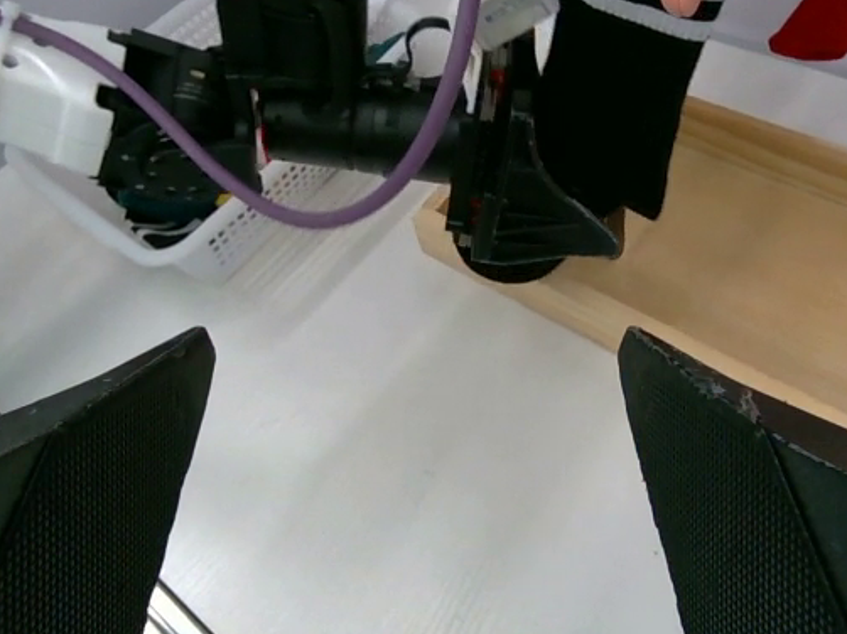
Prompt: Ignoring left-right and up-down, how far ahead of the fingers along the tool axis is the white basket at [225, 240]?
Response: 0.282 meters

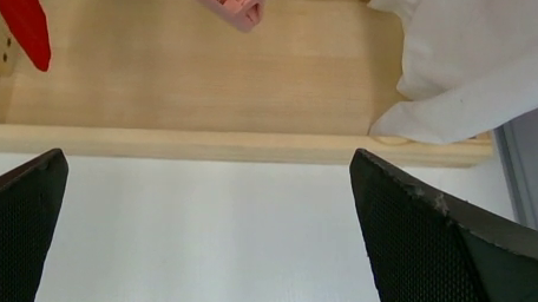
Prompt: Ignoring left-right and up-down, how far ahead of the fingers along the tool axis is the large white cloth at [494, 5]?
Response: 0.236 meters

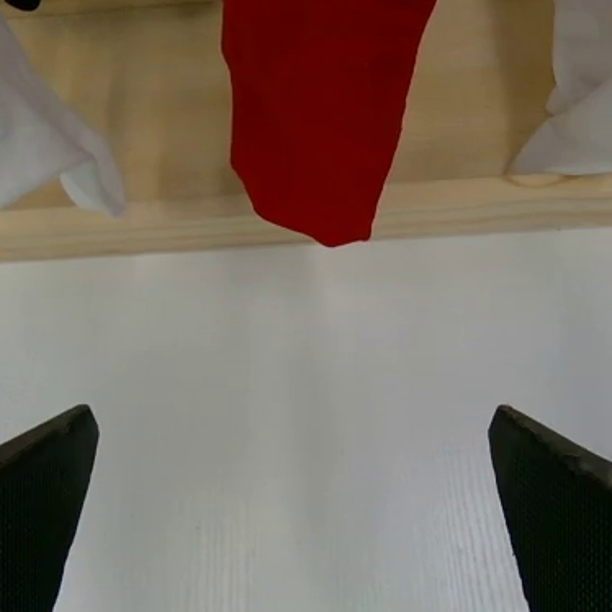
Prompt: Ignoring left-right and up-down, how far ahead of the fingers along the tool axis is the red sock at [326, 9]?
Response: 0.125 meters

